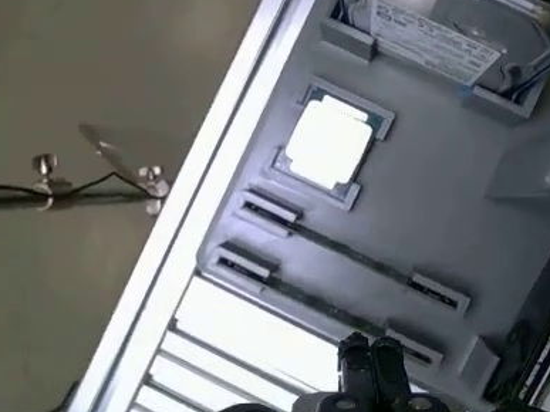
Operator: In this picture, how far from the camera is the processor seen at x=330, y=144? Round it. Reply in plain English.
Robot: Around 33 cm.
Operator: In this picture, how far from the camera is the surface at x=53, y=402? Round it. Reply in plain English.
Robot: Around 132 cm.
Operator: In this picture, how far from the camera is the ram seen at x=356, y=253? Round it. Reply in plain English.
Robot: Around 33 cm.
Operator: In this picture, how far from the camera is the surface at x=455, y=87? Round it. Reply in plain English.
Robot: Around 33 cm.
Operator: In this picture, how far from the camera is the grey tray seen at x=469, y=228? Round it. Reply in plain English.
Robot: Around 33 cm.
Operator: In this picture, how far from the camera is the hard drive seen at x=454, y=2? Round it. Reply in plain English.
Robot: Around 20 cm.
